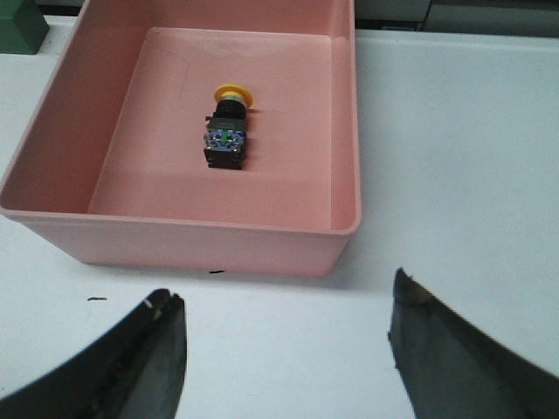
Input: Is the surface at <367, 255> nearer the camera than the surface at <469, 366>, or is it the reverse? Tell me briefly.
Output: The surface at <469, 366> is closer to the camera.
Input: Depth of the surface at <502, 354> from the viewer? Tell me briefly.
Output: About 0.076 m.
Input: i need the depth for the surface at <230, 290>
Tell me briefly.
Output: 0.350 m, roughly.
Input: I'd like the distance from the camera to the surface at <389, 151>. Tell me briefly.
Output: Around 0.421 m.
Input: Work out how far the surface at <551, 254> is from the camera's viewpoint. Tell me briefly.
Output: I'd estimate 0.366 m.
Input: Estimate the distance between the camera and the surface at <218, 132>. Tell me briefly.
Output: I'd estimate 0.392 m.
